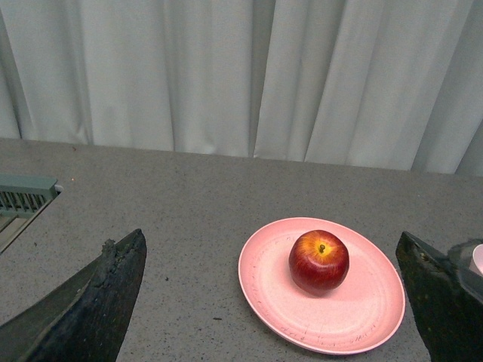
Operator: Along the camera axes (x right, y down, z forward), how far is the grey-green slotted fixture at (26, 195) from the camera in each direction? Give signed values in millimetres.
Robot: (-443, 21, 615)
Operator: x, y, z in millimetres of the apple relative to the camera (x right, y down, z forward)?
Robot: (101, 89, 387)
